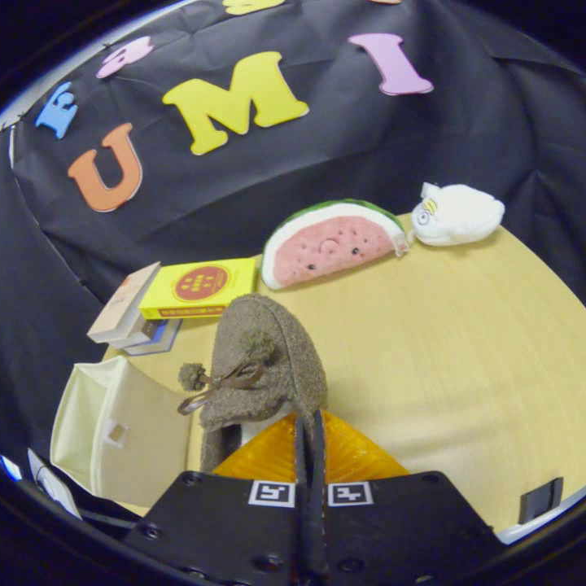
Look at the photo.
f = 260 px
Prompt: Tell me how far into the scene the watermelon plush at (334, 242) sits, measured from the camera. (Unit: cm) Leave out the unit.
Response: 50.0

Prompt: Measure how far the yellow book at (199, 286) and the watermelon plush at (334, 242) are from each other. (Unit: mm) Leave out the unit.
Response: 318

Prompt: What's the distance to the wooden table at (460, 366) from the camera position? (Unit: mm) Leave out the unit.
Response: 319

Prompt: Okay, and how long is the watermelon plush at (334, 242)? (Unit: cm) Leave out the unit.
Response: 28.5

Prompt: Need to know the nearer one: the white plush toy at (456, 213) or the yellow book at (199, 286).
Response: white plush toy

